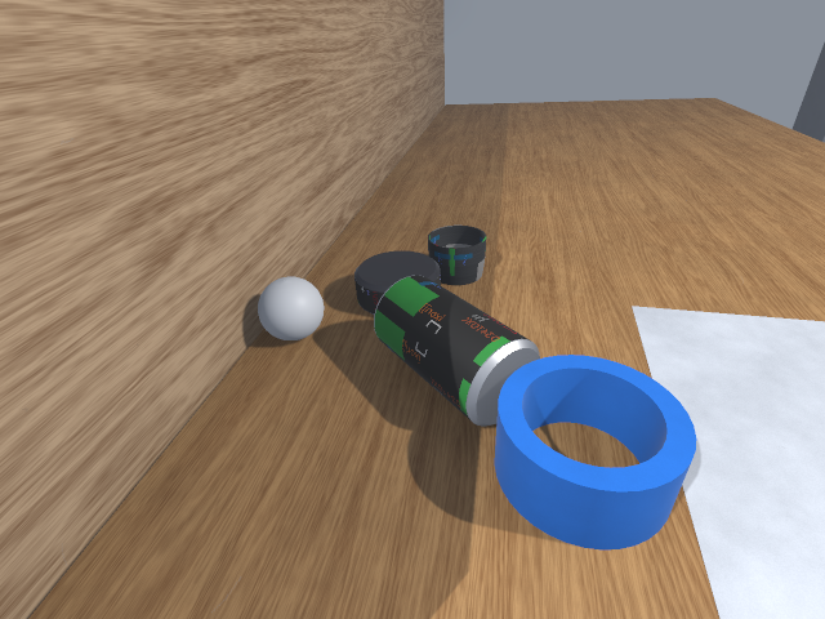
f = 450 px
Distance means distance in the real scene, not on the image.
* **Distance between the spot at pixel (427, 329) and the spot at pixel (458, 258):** 0.16 m
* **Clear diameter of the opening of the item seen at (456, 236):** 0.06 m
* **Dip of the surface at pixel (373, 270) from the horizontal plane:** 0 deg
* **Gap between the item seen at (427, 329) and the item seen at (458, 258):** 0.08 m
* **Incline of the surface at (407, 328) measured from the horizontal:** 57 deg
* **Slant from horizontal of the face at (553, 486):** 90 deg
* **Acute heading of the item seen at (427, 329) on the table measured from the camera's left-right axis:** 55 deg
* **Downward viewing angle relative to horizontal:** 32 deg
